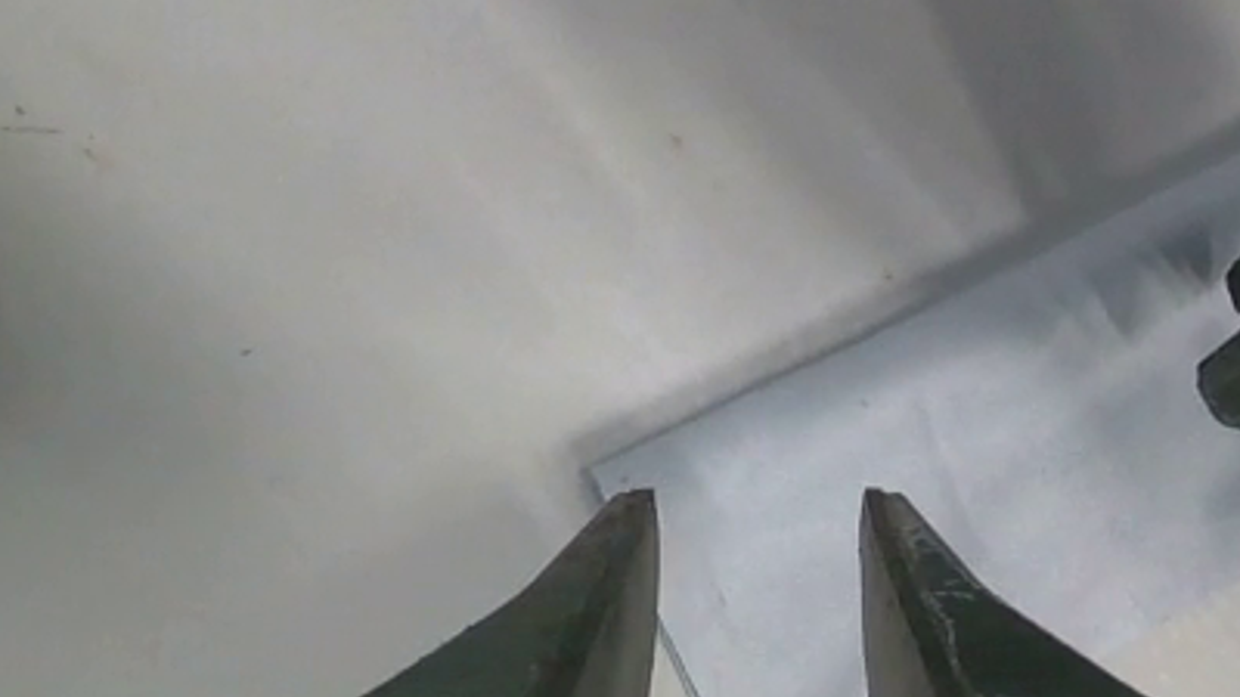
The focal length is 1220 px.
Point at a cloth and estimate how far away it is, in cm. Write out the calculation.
Position in the image: (1030, 410)
Edge pixels: (944, 299), (1114, 650)
Apparent size = sqrt((1114 - 944)^2 + (650 - 299)^2) = 390 px
Actual size: about 6.8 cm
Distance from the camera = focal length * actual size / apparent size = 1220 * 6.8 / 390 = 21.3 cm
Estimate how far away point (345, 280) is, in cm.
18.0
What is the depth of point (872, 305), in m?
0.198
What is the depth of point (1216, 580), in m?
0.212
